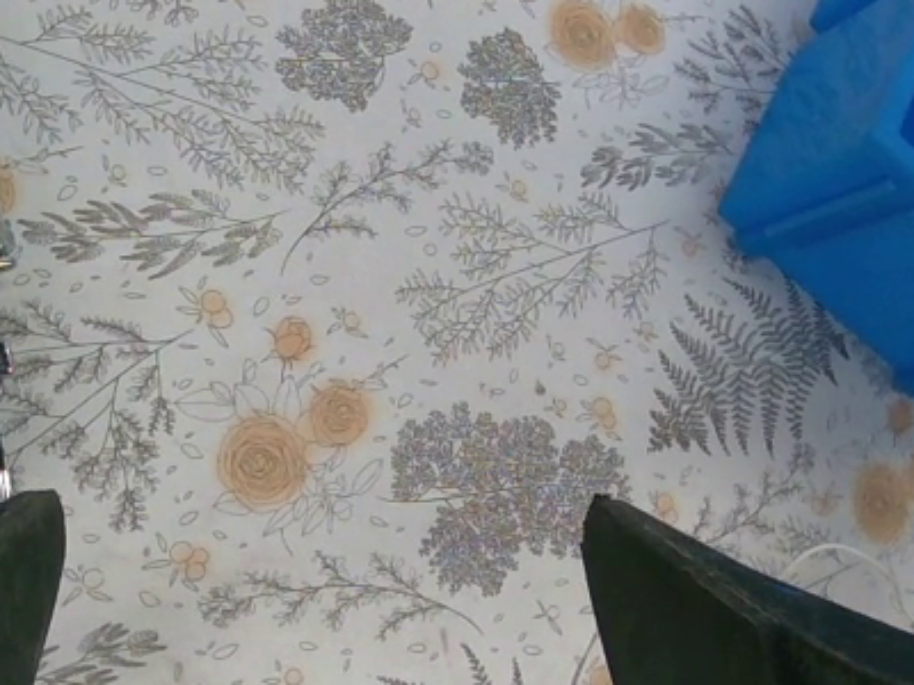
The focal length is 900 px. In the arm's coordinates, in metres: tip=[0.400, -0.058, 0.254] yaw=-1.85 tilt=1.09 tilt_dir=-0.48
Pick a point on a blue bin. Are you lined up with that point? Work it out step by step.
Blue bin: pixel (906, 179)
Where the gripper would land if it went straight down: (125, 547)
Offset right in the image ≈ 0.312 m
Offset up in the image ≈ 0.161 m
Image right, in the arm's axes = (cos(yaw), sin(yaw)) = (cos(-1.85), sin(-1.85)) = (-0.276, -0.961)
Image up, in the arm's axes = (-sin(yaw), cos(yaw)) = (0.961, -0.276)
Move = offset right * image right + offset up * image up = 0.312 * (-0.276, -0.961) + 0.161 * (0.961, -0.276) = (0.069, -0.344) m
Target = tip + move = (0.400, -0.058) + (0.069, -0.344) = (0.469, -0.402) m
Length of the move = sqrt(0.069^2 + (-0.344)^2) = 0.351 m
Lined up (within 0.02 m)? 0.351 >= 0.02, so no
